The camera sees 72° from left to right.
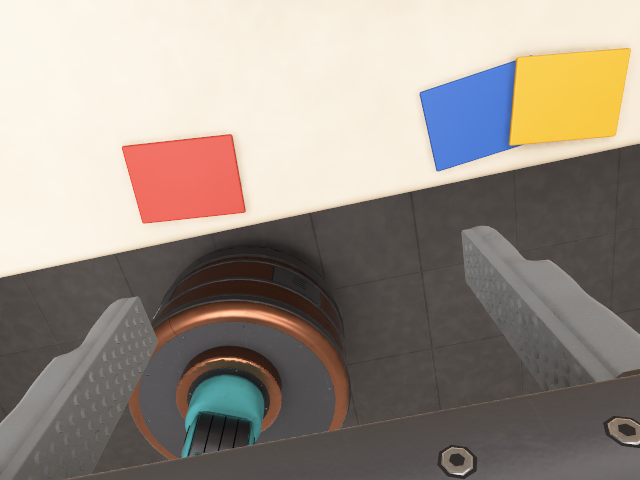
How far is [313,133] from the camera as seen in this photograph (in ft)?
1.739

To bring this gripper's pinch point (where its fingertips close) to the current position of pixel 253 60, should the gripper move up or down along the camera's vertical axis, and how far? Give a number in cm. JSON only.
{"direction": "up", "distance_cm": 22.0}

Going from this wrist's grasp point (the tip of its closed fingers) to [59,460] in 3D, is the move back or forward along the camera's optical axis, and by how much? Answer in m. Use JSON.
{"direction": "back", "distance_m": 0.053}

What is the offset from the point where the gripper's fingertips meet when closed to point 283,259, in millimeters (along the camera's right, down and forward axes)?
(-104, 42, 1167)

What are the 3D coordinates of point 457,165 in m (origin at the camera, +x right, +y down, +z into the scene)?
(0.171, -0.093, 0.547)

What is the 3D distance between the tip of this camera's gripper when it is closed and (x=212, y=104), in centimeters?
42.0

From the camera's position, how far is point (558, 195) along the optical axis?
1423 mm

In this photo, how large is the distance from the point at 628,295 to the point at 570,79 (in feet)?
4.598

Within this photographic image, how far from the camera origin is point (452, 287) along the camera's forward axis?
5.057ft

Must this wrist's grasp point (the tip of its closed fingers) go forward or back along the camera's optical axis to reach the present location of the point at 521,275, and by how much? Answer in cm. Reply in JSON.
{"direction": "back", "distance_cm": 4.1}

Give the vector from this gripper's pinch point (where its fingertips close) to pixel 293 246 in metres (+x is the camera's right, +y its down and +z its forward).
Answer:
(-0.083, 0.005, 1.310)

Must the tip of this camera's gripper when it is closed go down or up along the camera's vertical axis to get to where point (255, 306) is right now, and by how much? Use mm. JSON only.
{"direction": "down", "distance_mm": 144}

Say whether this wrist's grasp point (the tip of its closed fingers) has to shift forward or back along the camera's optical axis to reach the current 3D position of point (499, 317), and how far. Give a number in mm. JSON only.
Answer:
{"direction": "back", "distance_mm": 28}

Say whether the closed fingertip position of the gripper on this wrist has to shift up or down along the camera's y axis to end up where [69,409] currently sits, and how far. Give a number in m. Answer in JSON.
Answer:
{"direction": "down", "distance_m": 0.024}

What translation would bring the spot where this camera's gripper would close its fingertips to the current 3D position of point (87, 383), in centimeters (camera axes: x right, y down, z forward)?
(-5.5, 2.1, -3.8)

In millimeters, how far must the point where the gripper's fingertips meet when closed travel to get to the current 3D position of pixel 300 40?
415

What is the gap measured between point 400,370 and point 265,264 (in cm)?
74.8

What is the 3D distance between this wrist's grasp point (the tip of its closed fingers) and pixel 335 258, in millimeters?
1334

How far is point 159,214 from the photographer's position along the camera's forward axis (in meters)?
0.558

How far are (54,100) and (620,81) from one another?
65.8 centimetres
